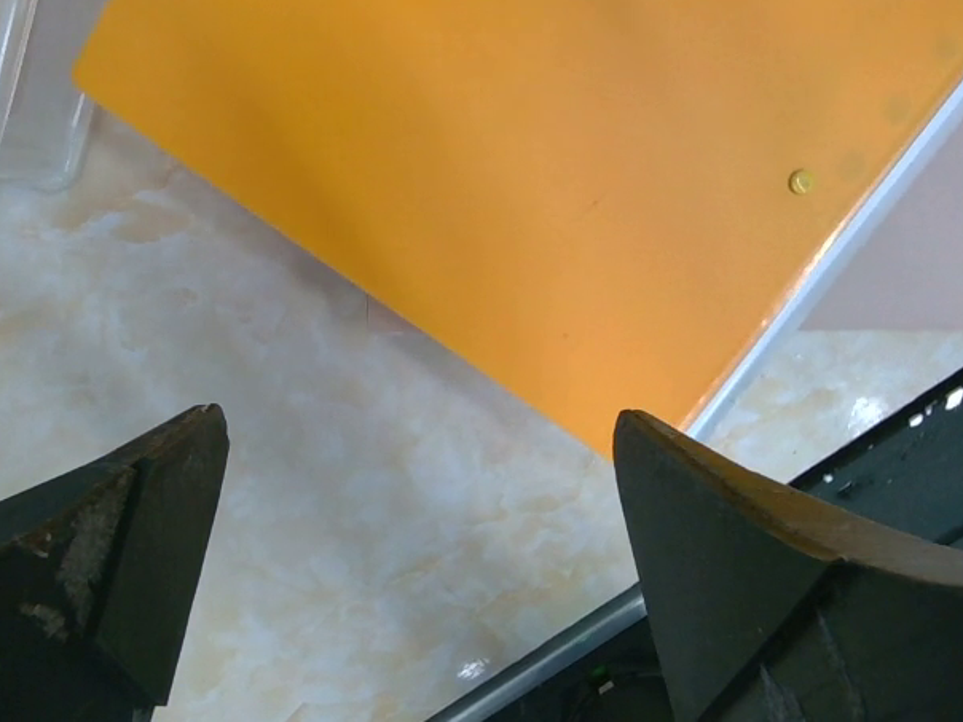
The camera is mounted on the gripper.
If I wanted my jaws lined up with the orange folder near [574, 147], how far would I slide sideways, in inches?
2.1 inches to the right
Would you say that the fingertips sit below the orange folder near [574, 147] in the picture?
yes
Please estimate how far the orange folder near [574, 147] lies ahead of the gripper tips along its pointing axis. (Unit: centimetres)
11.7 centimetres
